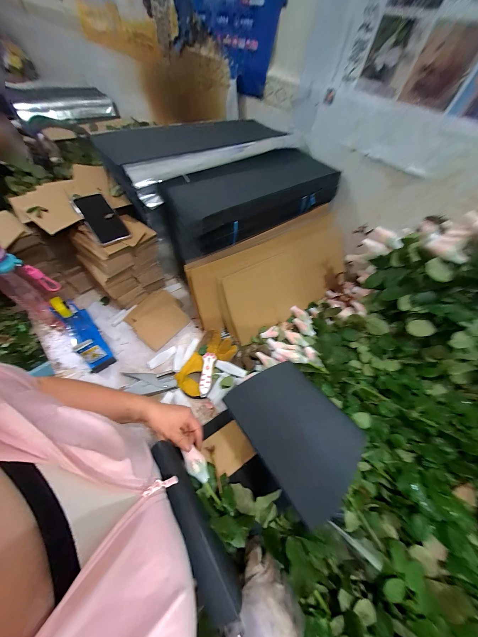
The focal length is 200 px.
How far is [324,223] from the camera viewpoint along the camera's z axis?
0.75 m

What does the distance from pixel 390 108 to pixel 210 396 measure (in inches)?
34.80

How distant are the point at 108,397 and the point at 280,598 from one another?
401 millimetres

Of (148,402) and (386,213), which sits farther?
(386,213)

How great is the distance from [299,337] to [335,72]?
760mm

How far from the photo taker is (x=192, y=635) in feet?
0.62

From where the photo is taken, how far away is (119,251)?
0.51 m

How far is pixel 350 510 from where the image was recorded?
38.3cm

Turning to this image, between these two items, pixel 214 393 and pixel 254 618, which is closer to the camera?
pixel 254 618

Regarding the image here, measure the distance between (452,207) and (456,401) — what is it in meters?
0.50

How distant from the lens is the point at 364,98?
0.57m

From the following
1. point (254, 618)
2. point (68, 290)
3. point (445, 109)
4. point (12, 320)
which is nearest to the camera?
point (254, 618)

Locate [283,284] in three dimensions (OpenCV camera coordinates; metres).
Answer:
(0.152, -0.117, 0.695)

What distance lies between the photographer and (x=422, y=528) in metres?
0.36

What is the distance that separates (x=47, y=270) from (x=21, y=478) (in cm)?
61.3

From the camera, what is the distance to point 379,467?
42.2cm

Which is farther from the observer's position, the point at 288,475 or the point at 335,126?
the point at 335,126

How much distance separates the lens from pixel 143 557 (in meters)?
0.18

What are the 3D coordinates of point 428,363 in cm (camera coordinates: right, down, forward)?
(51.3, 12.2, 55.1)

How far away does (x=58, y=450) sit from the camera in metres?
0.19

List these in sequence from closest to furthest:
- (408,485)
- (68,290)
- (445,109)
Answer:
(408,485)
(445,109)
(68,290)

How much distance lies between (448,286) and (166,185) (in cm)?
71.8

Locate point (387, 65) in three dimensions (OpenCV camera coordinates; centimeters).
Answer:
(36.9, -62.7, 50.5)
